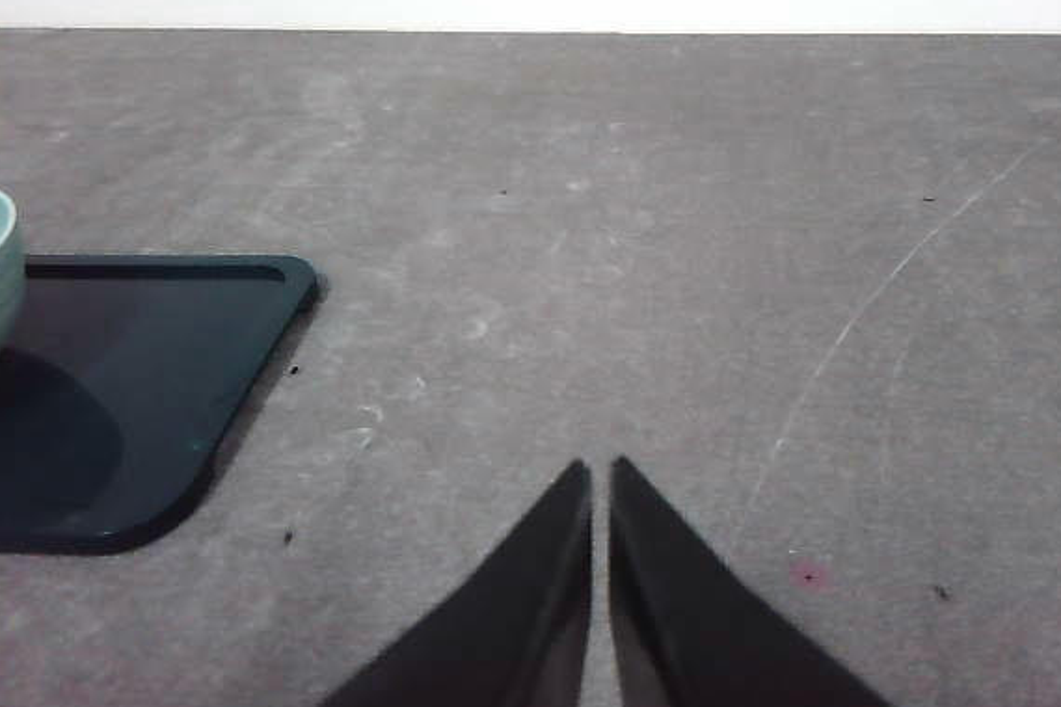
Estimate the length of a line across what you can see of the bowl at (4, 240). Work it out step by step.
Actual span ~ 5.6 cm
Edge pixels: (5, 196), (5, 345)
Apparent span = 345 - 196 = 149 px
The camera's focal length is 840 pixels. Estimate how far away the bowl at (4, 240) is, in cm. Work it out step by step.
Depth = focal length * actual span / apparent span = 840 * 5.6 / 149 = 31.6 cm
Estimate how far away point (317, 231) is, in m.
0.411
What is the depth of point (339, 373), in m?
0.322
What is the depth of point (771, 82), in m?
0.571
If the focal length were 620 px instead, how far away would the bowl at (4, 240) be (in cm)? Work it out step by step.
Depth = focal length * actual span / apparent span = 620 * 5.6 / 149 = 23.3 cm
